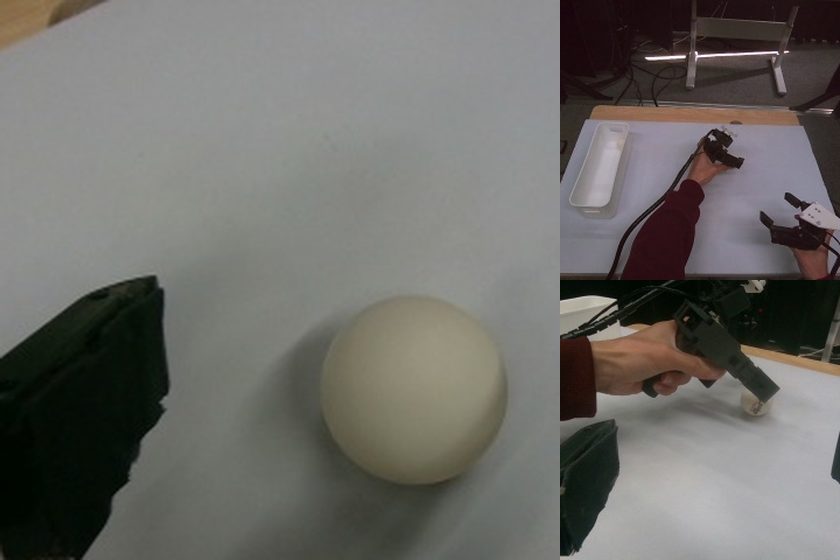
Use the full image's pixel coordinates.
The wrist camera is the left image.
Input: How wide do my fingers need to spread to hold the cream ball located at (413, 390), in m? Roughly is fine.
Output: It measures about 0.04 m.
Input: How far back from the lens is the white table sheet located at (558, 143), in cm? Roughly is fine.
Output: Somewhere near 17 cm.
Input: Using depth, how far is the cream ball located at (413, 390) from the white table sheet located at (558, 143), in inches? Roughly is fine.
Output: My estimate is 5 in.
